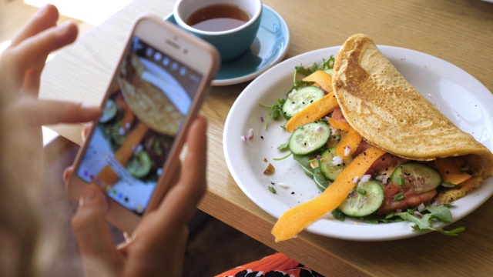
For a two-finger grasp, how wide is the smartphone seen at [144, 118]? 5.8 cm
Estimate the real-world distance between the carrot strip seen at [326, 198] and the smartphone seen at [144, 118]. 20.4 cm
Which one is closer to the lens, the carrot strip seen at [326, 198] or the blue saucer, in this image? The carrot strip
Distance from the blue saucer seen at [256, 52] to the cucumber slice seen at [417, 177]? 23.9 cm
How long is the smartphone seen at [144, 118], as best you can tell? 13.3 cm
